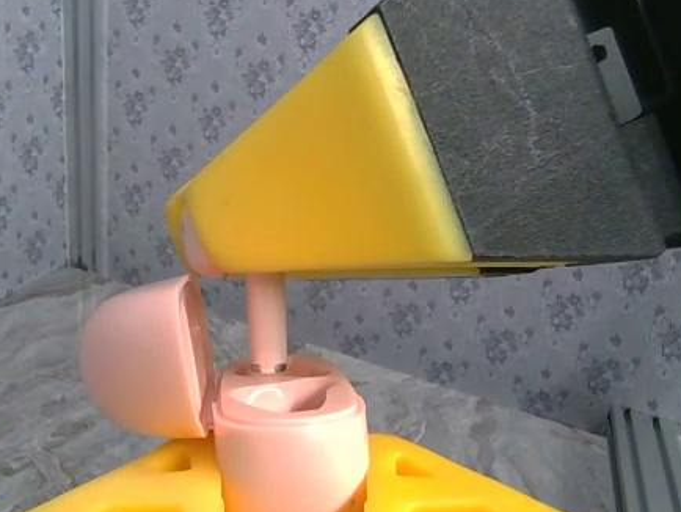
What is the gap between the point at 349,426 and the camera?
0.08 m

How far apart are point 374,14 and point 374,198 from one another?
0.02 m

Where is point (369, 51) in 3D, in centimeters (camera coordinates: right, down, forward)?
(0.4, -2.6, 7.8)

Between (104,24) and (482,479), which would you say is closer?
(482,479)

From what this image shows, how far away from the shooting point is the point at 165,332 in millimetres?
76

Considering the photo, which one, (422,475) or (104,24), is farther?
(104,24)

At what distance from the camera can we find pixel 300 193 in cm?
8.5

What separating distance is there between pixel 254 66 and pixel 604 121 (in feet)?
2.28

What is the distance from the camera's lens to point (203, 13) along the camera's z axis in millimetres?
731

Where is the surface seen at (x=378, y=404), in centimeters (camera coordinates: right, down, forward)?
(4.0, 15.9, 67.2)

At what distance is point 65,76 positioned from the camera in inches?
30.67

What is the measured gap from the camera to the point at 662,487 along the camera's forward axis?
0.62m

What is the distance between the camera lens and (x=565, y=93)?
0.286 ft

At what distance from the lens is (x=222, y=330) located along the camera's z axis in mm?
754

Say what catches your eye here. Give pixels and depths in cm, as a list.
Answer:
- pink charging case (284, 487): 7.3 cm
- pink earbud (265, 319): 9.1 cm
- dark grey block (528, 102): 8.5 cm

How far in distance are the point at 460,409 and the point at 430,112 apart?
645 mm

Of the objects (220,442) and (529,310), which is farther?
(529,310)
